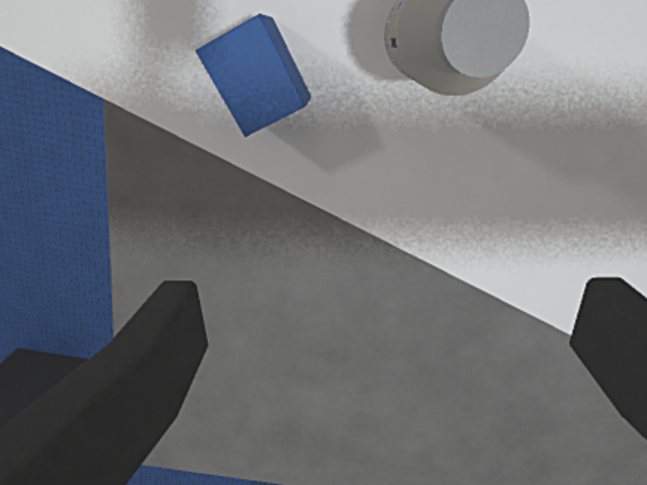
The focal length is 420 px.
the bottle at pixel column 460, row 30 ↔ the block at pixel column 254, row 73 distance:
0.11 m
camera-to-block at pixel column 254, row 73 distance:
0.22 m
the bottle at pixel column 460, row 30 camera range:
0.14 m
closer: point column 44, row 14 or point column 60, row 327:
point column 44, row 14
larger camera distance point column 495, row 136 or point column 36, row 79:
point column 36, row 79
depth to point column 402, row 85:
0.26 m
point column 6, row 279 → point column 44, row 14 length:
1.54 m
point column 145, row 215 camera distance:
0.31 m
